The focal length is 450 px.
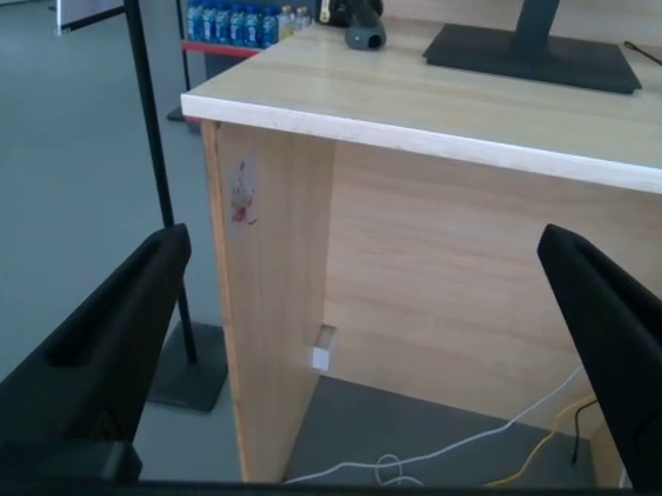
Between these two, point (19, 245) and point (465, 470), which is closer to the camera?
point (465, 470)

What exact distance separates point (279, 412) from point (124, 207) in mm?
1235

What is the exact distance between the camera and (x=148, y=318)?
100 mm

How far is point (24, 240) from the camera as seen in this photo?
163.0 cm

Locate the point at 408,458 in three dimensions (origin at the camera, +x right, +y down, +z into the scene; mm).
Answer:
(188, 513, 1073)

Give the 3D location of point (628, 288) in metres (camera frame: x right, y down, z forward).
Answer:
(0.068, 0.009, 0.101)

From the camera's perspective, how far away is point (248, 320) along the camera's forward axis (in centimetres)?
62.7

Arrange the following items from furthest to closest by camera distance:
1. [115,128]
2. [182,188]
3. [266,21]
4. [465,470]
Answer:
[115,128]
[182,188]
[266,21]
[465,470]

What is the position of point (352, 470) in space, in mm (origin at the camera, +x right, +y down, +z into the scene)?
(49, 534, 1055)

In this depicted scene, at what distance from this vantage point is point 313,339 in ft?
3.48

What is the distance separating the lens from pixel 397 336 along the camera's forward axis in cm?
109.1

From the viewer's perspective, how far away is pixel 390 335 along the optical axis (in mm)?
1093

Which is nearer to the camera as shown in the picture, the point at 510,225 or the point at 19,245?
the point at 510,225

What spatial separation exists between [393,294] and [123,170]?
1474 millimetres

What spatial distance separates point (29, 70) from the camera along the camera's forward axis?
2690mm

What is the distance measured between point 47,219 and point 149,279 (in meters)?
1.93

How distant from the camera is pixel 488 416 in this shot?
1.16 meters

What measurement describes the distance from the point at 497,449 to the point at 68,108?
2.51m

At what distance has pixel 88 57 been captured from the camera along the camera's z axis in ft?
9.29

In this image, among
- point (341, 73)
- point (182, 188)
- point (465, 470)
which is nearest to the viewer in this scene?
point (341, 73)

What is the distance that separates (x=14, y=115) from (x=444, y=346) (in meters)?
2.45

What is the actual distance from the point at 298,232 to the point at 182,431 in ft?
2.19
